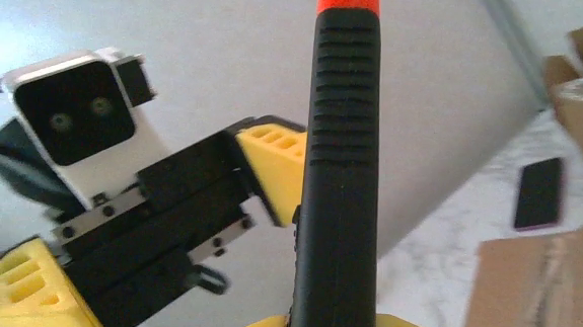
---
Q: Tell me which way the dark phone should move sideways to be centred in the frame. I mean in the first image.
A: left
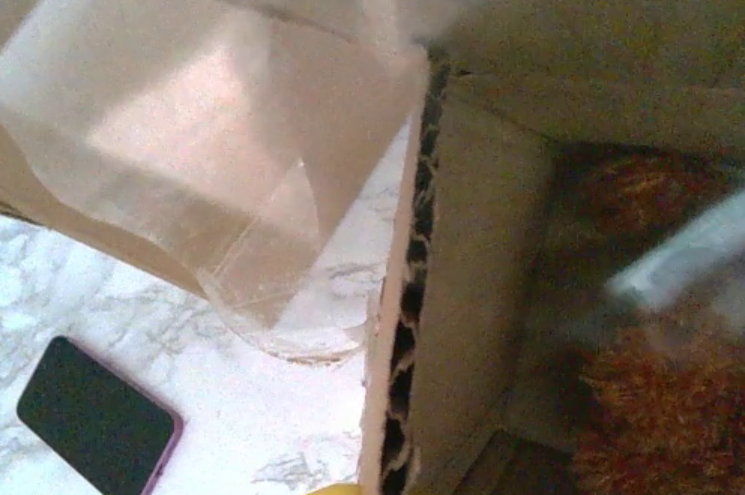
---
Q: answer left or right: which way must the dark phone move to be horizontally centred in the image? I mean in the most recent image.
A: right
